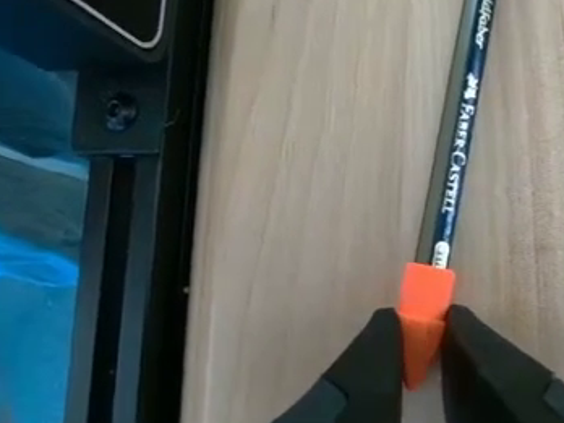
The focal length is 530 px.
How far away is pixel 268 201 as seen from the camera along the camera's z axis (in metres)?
0.124

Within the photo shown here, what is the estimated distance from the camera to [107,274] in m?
0.131

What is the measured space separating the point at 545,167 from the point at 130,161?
9.5 cm

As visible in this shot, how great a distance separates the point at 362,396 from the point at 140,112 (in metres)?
0.090

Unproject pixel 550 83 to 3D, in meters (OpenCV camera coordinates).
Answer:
(0.057, -0.027, 0.105)

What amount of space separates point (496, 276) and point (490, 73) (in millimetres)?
44

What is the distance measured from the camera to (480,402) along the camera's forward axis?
7.2cm

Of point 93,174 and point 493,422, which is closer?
point 493,422

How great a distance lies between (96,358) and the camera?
127 mm

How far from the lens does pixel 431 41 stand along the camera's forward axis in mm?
116

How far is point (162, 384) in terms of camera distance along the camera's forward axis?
12.5 centimetres

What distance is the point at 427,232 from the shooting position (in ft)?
0.348

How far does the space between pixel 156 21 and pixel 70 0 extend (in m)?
0.022

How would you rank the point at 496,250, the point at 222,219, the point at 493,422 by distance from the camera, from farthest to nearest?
the point at 222,219 > the point at 496,250 > the point at 493,422

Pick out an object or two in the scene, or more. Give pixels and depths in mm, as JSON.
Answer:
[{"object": "dark green pencil", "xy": [459, 145], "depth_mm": 106}]

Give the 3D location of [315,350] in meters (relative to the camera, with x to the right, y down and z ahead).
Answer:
(0.008, 0.031, 0.114)

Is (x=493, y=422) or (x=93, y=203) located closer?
(x=493, y=422)

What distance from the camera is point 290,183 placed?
122 millimetres
